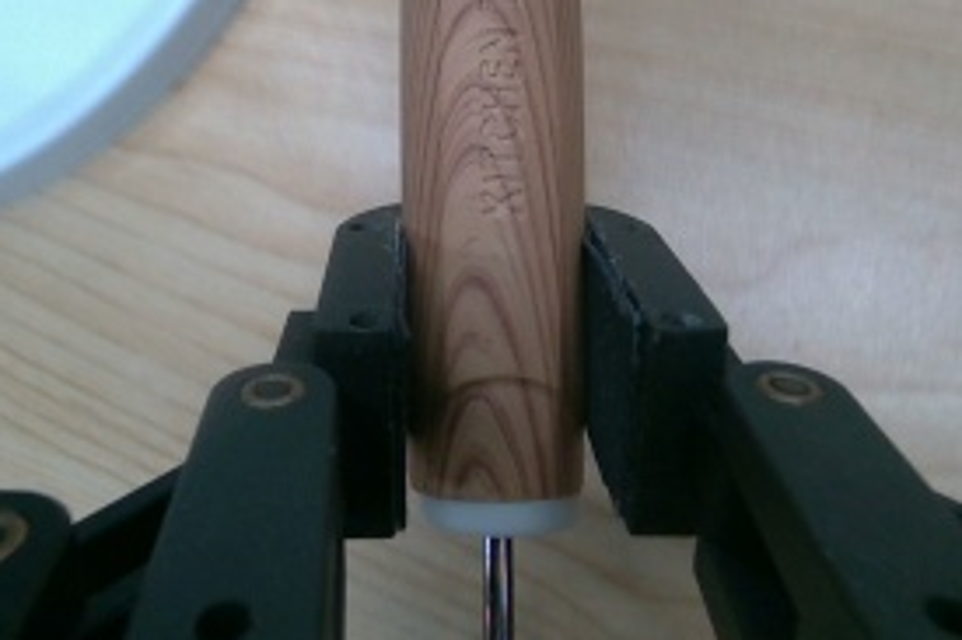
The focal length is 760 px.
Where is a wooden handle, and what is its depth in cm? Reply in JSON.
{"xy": [491, 8], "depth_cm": 9.3}
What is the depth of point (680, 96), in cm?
14.2
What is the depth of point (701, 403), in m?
0.076
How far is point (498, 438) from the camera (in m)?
0.088
